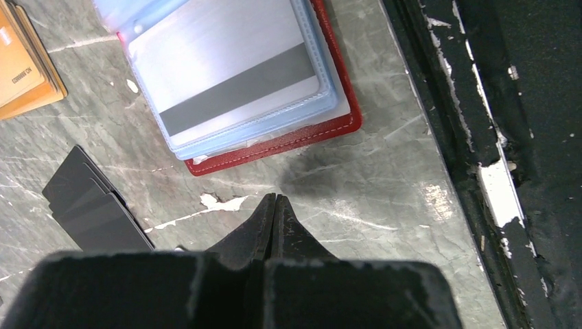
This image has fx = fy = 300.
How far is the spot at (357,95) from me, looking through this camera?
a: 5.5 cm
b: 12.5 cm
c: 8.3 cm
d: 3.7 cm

b

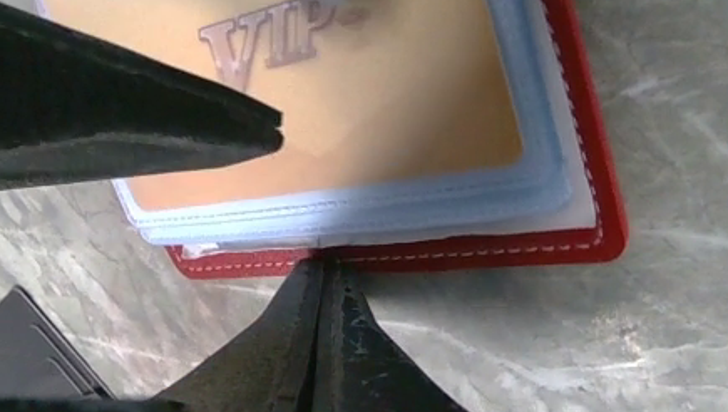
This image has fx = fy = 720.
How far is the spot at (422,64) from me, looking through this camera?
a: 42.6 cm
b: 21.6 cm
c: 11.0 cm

c

